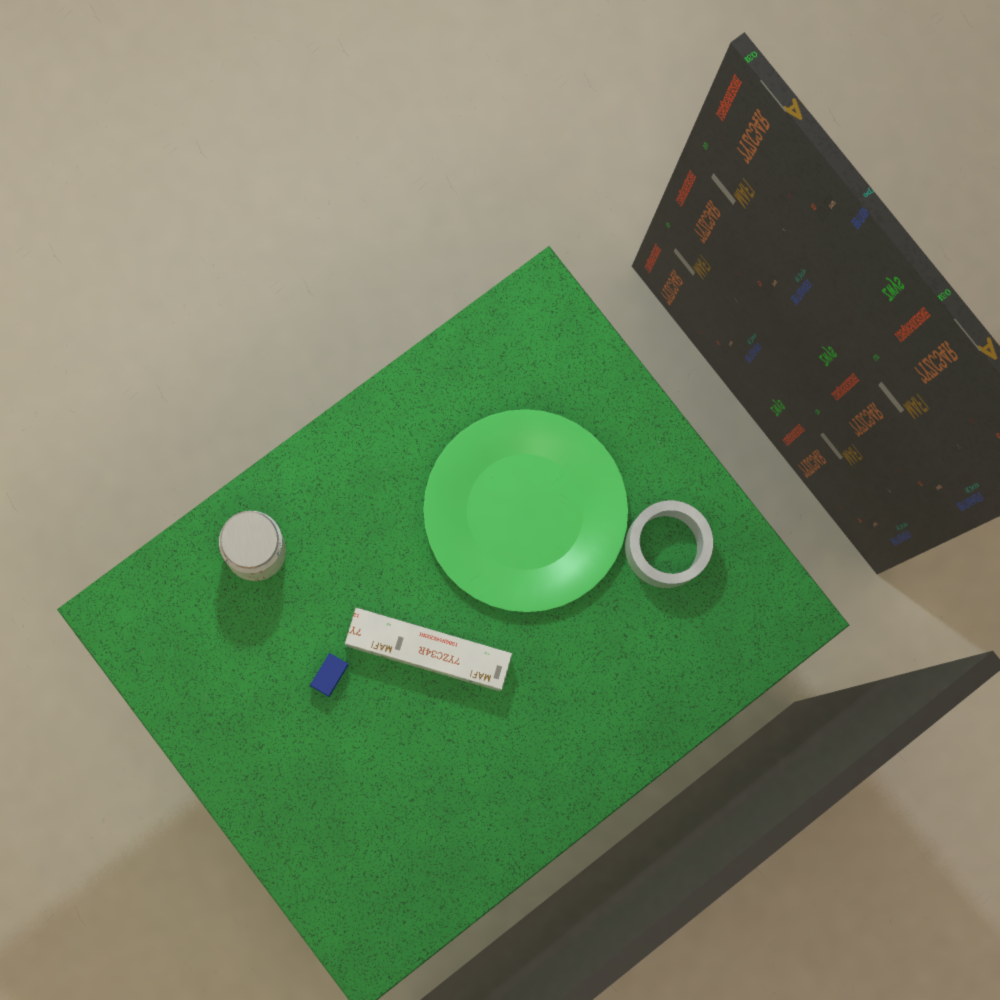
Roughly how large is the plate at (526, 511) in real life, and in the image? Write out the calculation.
Real size ~ 24.3 cm
Edge pixels: (454, 439), (597, 582)
Apparent size = sqrt((597 - 454)**2 + (582 - 439)**2) = 202 px
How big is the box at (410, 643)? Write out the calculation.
Real size ~ 19.0 cm
Edge pixels: (350, 626), (506, 672)
Apparent size = sqrt((506 - 350)**2 + (672 - 626)**2) = 163 px
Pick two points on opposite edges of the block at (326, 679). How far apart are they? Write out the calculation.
Real size ~ 4.4 cm
Edge pixels: (319, 691), (339, 659)
Apparent size = sqrt((339 - 319)**2 + (691 - 659)**2) = 38 px
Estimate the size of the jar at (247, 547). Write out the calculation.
Real size ~ 7.0 cm
Edge pixels: (225, 559), (280, 531)
Apparent size = sqrt((280 - 225)**2 + (559 - 531)**2) = 62 px
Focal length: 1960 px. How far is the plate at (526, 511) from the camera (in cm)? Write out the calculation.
Distance = focal length * real size / apparent size = 1960 * 24.3 / 202 = 235.8 cm
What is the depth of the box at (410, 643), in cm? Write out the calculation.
Distance = focal length * real size / apparent size = 1960 * 19.0 / 163 = 228.5 cm
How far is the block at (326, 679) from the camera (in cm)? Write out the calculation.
Distance = focal length * real size / apparent size = 1960 * 4.4 / 38 = 226.9 cm
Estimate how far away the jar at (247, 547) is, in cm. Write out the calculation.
Distance = focal length * real size / apparent size = 1960 * 7.0 / 62 = 221.3 cm
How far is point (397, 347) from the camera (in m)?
3.031
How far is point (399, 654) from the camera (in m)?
2.294
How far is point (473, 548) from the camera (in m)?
2.349
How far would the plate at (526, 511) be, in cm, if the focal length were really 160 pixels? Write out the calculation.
Distance = focal length * real size / apparent size = 160 * 24.3 / 202 = 19.2 cm
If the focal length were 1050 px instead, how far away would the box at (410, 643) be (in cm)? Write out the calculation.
Distance = focal length * real size / apparent size = 1050 * 19.0 / 163 = 122.4 cm
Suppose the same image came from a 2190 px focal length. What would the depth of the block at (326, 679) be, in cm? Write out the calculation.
Distance = focal length * real size / apparent size = 2190 * 4.4 / 38 = 253.6 cm
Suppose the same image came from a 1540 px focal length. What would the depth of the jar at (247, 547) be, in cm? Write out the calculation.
Distance = focal length * real size / apparent size = 1540 * 7.0 / 62 = 173.9 cm
